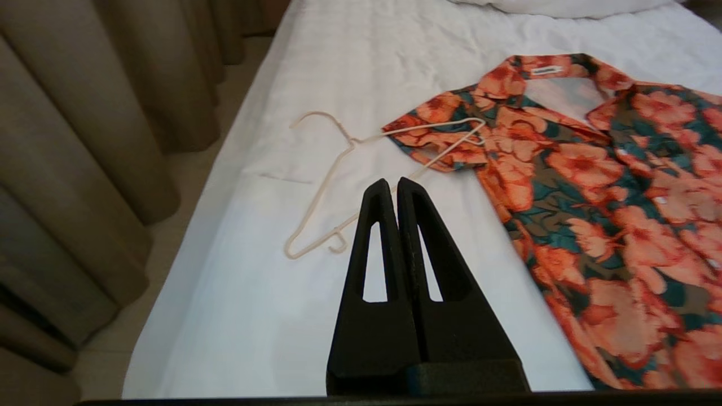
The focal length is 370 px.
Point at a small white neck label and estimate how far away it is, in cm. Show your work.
Position in the image: (550, 69)
Endpoints: (530, 72), (562, 68)
Apparent size = √((562 − 530)² + (72 − 68)²) = 32 px
Real size ≈ 6.4 cm
Distance = focal length × real size / apparent size = 370 × 6.4 / 32 = 74.0 cm
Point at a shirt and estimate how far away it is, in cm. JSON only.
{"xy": [600, 179], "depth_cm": 53.0}
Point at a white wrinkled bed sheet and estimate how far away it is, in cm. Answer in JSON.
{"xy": [367, 55], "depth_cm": 76.1}
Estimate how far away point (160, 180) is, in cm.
104.4
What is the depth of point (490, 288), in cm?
39.8
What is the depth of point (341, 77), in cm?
67.9
